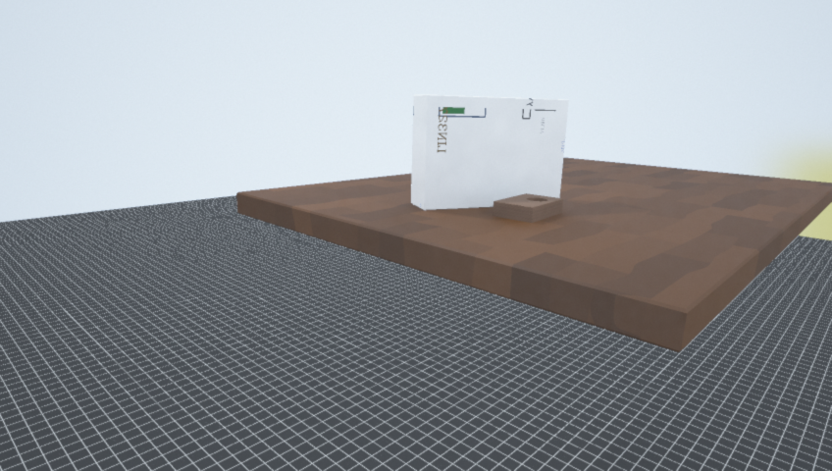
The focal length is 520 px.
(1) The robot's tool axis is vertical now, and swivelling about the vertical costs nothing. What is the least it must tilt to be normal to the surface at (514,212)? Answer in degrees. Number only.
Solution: 90
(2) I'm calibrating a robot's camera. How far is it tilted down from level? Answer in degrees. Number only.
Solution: 14
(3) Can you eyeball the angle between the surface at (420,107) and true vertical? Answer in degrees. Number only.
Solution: 0
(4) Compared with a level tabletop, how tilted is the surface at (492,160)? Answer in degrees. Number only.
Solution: 90
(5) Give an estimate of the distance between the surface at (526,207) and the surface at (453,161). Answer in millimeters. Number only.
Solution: 105
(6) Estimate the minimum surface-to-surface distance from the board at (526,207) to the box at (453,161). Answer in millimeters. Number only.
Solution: 7
